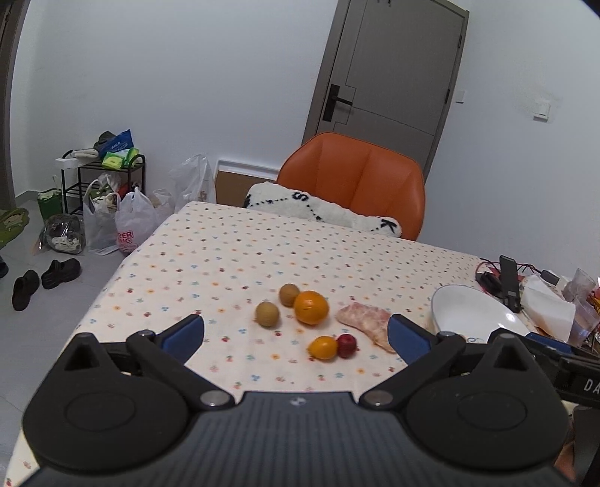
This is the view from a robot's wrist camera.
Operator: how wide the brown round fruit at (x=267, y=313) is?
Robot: ~0.025 metres
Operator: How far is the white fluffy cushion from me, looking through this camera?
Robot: ~0.825 metres
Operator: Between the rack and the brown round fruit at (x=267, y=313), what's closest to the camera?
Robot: the brown round fruit
